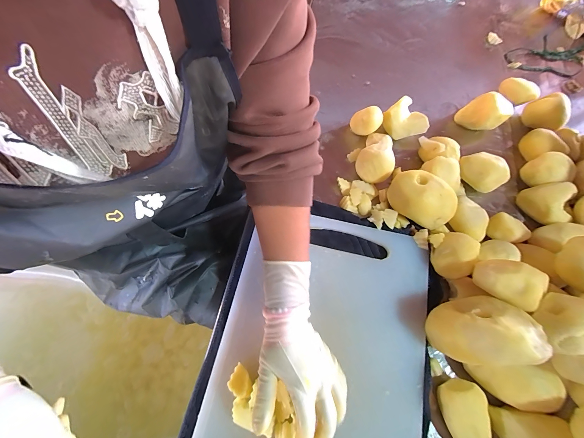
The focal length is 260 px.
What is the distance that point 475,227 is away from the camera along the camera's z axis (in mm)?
404

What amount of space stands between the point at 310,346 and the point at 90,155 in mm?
279

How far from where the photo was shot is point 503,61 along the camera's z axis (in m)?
0.574

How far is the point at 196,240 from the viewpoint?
1.391ft

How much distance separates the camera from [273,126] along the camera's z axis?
245 mm

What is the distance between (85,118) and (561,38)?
0.973 m

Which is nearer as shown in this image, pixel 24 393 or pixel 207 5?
pixel 207 5

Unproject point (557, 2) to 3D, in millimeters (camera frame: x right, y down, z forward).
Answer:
(613, -500, 598)

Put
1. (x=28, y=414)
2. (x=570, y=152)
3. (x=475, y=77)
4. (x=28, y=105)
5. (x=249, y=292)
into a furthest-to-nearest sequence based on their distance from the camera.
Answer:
(x=475, y=77) → (x=570, y=152) → (x=249, y=292) → (x=28, y=414) → (x=28, y=105)

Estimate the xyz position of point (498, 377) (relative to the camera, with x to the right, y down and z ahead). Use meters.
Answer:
(0.251, 0.193, 0.315)

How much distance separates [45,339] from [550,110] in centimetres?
126.9

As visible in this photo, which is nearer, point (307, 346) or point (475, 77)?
point (307, 346)

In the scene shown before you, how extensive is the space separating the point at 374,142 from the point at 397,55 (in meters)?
0.263

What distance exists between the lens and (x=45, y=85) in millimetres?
153

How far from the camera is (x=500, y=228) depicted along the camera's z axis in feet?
1.309

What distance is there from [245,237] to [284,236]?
0.127 m

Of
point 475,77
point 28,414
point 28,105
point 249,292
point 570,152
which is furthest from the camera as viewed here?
point 475,77

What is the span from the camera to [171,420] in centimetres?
68.0

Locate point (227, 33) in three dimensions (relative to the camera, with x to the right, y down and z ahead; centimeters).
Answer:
(-4.2, -12.1, 16.8)

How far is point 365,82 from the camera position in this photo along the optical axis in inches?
21.30

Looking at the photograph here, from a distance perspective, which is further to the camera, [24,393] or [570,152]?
[570,152]

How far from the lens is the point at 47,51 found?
143 mm

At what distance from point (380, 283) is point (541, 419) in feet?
0.733
